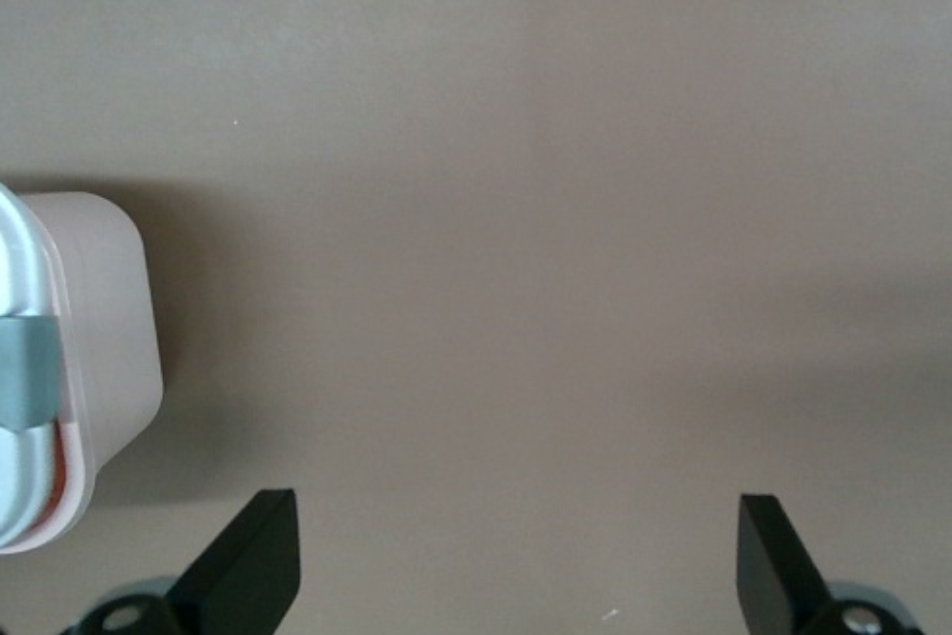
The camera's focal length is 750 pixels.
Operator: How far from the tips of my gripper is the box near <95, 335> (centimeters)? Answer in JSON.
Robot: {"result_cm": 43.2}
